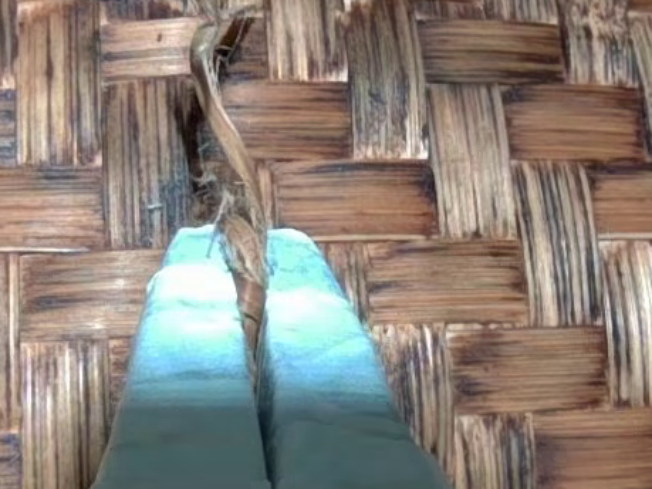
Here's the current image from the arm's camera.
**Question:** What is the direct line distance between the point at (172, 110) and the point at (222, 201)? (in mm) Roughly is fine. Use a full sentence.
**Answer:** Measured point to point, the point at (172, 110) and the point at (222, 201) are 18 mm apart.

**Question:** Depth to the point at (540, 144), please. (in mm) Roughly is fine. Use a full sentence.
**Answer:** The point at (540, 144) has a depth from the camera of 165 mm.

**Question:** The point at (172, 110) is how far from the camera? (in mm) Roughly is fine. Use a full sentence.
**Answer:** Judging by eye, the point at (172, 110) is 151 mm from the camera.

**Question:** How far is the point at (222, 201) from me, looking through this camera? (in mm) Roughly is fine. Use a full sentence.
**Answer:** The estimated depth of the point at (222, 201) from the camera is 145 mm.

**Question:** What depth would a depth sensor at the camera report for the point at (155, 113)? (in mm) Roughly is fine. Use a full sentence.
**Answer:** Relative to the camera, the point at (155, 113) sits at a depth of 150 mm.

